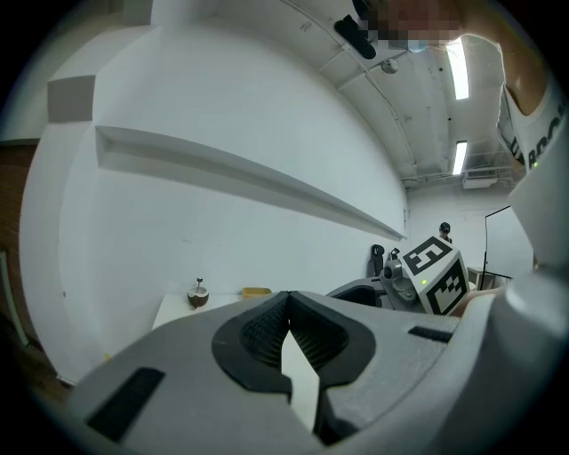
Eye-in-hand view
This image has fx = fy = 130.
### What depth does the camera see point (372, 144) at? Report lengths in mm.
1732 millimeters from the camera.

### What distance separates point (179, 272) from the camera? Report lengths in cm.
Roughly 56.3 centimeters from the viewpoint.

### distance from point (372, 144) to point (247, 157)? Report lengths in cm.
Somewhere around 212.9 centimeters.

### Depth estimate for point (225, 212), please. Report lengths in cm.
I'd say 71.1 centimeters.

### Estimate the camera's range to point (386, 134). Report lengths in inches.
It's about 73.2 inches away.

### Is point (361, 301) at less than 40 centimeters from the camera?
yep

